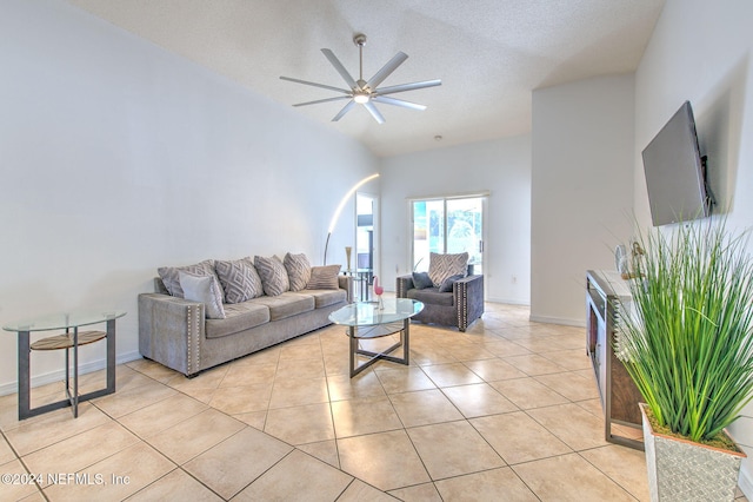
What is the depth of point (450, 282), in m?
4.13
